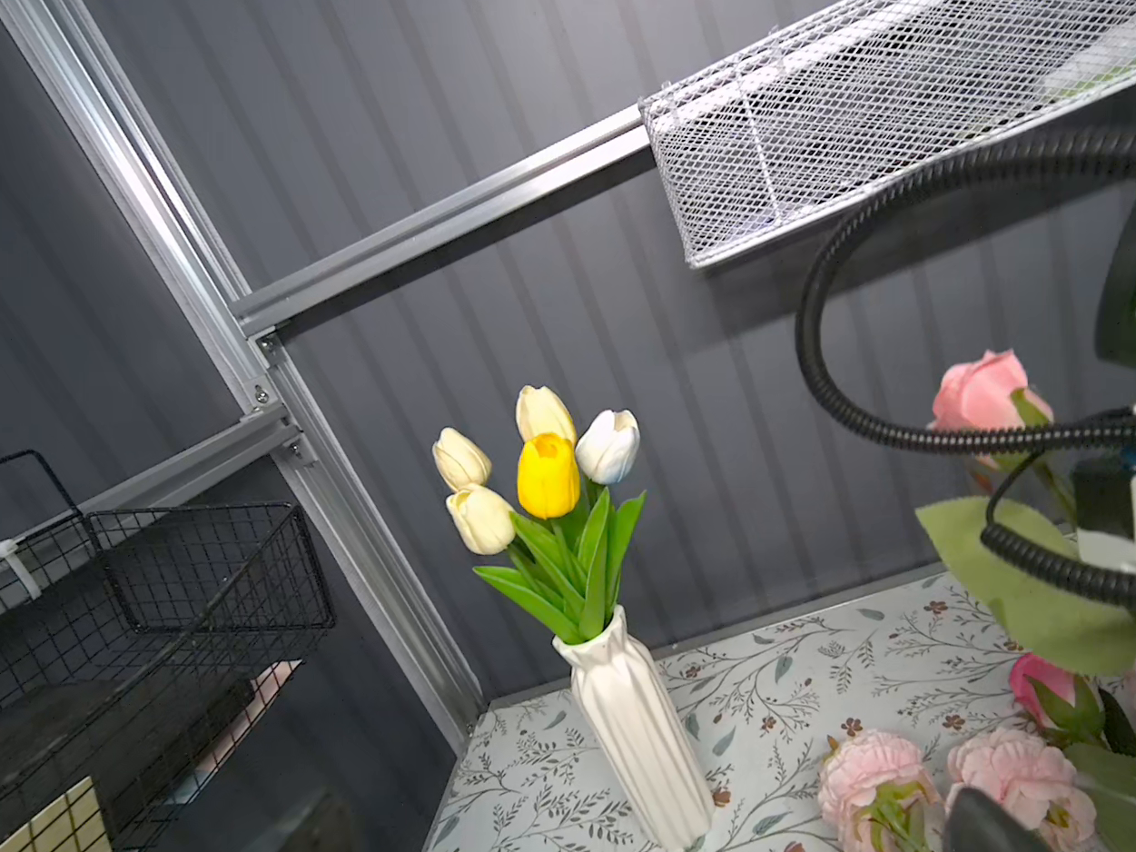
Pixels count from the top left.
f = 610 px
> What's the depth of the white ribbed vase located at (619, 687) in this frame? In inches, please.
16.1
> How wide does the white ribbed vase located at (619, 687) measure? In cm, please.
5.5
